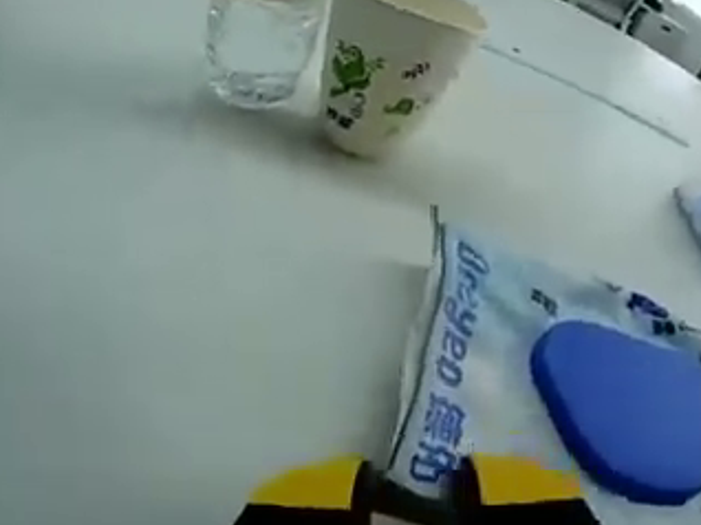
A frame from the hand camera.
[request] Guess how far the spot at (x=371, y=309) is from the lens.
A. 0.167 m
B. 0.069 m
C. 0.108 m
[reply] A
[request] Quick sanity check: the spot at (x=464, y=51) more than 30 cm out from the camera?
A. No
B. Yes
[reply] A
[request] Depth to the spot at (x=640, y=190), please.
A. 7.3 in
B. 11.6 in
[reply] B
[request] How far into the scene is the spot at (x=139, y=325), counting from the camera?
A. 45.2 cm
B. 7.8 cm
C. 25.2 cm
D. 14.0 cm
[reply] D
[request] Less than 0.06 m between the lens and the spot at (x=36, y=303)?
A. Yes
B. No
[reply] B
